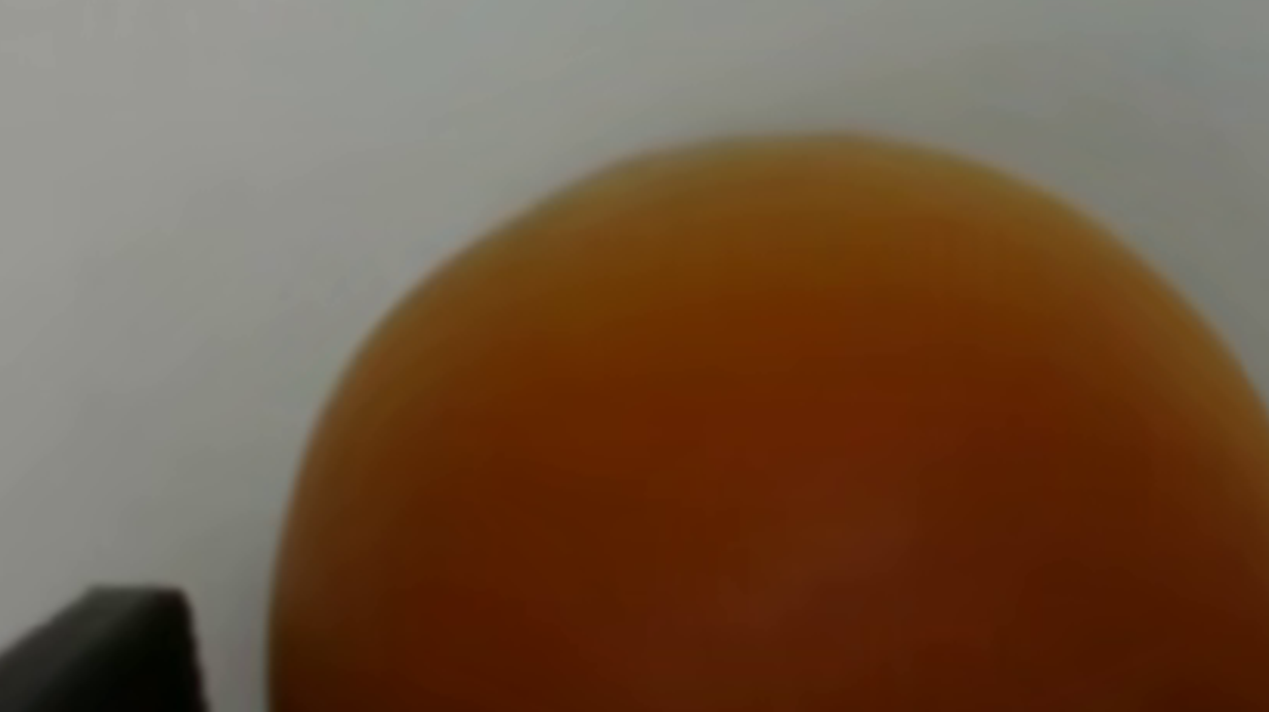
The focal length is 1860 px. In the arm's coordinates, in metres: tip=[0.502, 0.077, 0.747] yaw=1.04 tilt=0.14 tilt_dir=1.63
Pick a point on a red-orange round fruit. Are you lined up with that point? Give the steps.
Red-orange round fruit: at (800, 521)
Where the gripper would land: (915, 674)
Error right in the picture ≈ -0.008 m
Error up in the picture ≈ 0.015 m
Picture right, in the arm's axes = (cos(yaw), sin(yaw)) = (cos(1.04), sin(1.04)) = (0.506, 0.862)
Picture up, in the arm's axes = (-sin(yaw), cos(yaw)) = (-0.862, 0.506)
Move = error right · picture right + error up · picture up = -0.008 · (0.506, 0.862) + 0.015 · (-0.862, 0.506) = (-0.017, 0.001) m
Goal = tip + move = (0.502, 0.077) + (-0.017, 0.001) = (0.485, 0.078) m
Length of the move = √((-0.017)² + 0.001²) = 0.017 m
Lined up (within 0.02 m)? 0.017 < 0.02, so yes
